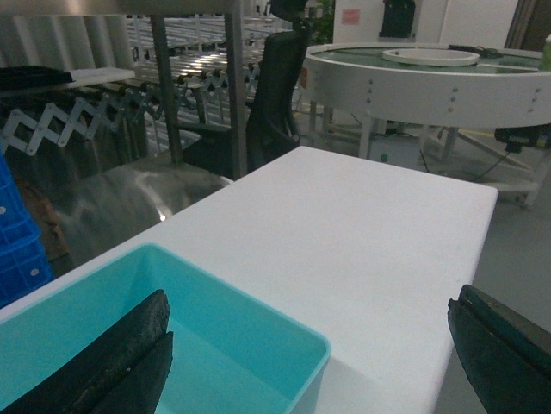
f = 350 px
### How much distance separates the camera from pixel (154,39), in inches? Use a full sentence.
The z-distance from the camera to pixel (154,39) is 50.4 in.

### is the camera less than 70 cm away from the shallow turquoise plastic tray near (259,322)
Yes.

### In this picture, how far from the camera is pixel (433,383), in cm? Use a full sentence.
Pixel (433,383) is at a depth of 35.4 cm.

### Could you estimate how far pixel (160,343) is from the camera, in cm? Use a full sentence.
The z-distance from the camera to pixel (160,343) is 9.4 cm.

